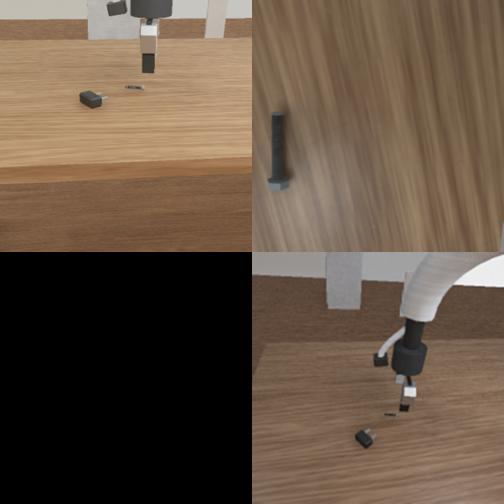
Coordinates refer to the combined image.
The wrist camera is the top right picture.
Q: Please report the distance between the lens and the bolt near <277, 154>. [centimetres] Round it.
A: The depth is 13 cm.
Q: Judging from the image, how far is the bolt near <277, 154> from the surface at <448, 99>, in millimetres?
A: approx 85 mm
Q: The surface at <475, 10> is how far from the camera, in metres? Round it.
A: Roughly 0.13 m.
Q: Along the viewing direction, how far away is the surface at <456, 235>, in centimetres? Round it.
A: Roughly 15 cm.
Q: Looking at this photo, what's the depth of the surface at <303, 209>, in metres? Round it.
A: That's 0.14 m.
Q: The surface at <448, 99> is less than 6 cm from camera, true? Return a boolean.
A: False
